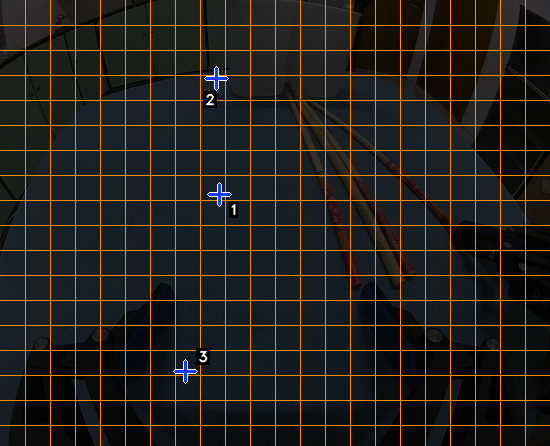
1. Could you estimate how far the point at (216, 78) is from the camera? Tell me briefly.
I'd estimate 30.7 cm.
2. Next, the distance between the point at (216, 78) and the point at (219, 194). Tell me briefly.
About 24.9 cm, straight-line.
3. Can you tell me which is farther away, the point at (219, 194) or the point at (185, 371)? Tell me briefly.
The point at (219, 194) is deeper.
